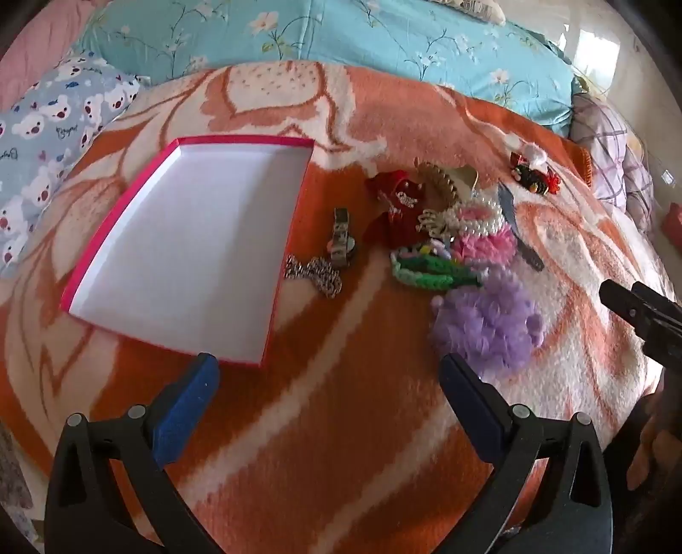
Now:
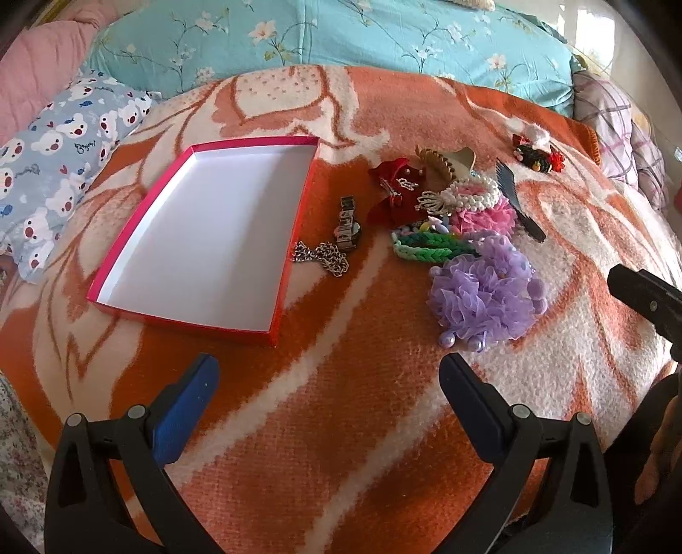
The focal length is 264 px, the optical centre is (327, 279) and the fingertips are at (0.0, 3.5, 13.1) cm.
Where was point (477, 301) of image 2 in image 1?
[482, 340]
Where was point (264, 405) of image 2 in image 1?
[255, 439]
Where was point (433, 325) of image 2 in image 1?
[433, 360]
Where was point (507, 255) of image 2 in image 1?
[513, 292]
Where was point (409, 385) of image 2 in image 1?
[407, 420]
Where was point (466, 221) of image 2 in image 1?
[469, 247]
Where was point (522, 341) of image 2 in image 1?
[517, 375]
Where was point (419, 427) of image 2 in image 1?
[416, 461]
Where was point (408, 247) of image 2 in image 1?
[408, 272]
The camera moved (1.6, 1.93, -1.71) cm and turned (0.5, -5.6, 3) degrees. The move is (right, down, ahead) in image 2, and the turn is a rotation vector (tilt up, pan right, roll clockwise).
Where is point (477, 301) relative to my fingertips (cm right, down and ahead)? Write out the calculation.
In image 1: (482, 340)
Lens distortion: too large to triangulate
Depth by eye ≈ 14.5 cm
Right of the camera ≈ 9.3 cm
Down from the camera ≈ 1.4 cm
Offset = (right, down, depth) - fingertips = (9.3, 1.4, 14.5) - (0.0, 3.5, 13.1) = (9.3, -2.1, 1.4) cm
Would the fingertips close on that exact spot? no
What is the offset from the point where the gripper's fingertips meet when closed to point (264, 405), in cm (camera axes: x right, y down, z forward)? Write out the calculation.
In image 1: (255, 439)
Lens distortion: too large to triangulate
Depth by eye ≈ 16.3 cm
Right of the camera ≈ -4.4 cm
Down from the camera ≈ 8.7 cm
Offset = (right, down, depth) - fingertips = (-4.4, 8.7, 16.3) - (0.0, 3.5, 13.1) = (-4.4, 5.2, 3.2) cm
Would the fingertips close on that exact spot? no
